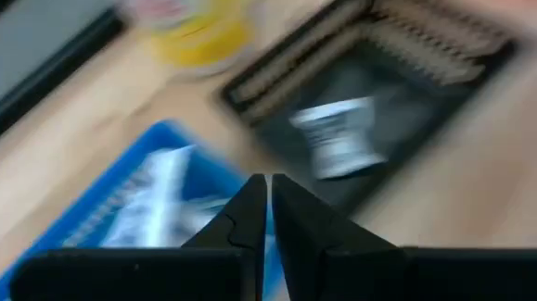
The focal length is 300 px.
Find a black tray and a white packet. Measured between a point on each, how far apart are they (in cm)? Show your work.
Black tray: at (391, 46), depth ≈ 24.1 cm
White packet: at (334, 123), depth ≈ 22.2 cm
Difference in the image plane ≈ 8.2 cm
Depth difference = 24.1 - 22.2 = 1.9 cm
Distance = √(difference in the image plane² + depth difference²) = √(8.2² + 1.9²) = 8.4 cm
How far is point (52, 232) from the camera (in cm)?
17.9
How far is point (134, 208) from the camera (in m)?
0.181
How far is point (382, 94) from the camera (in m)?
0.231
